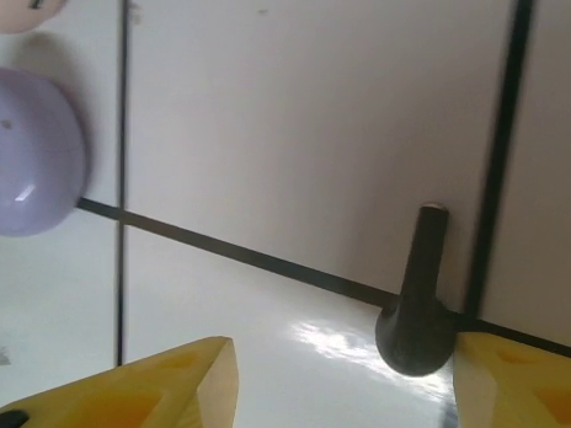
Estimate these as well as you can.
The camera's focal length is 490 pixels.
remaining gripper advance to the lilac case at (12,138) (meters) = 0.050
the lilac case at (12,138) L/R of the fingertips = left
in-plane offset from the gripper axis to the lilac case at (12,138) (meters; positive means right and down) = (-0.087, -0.026)
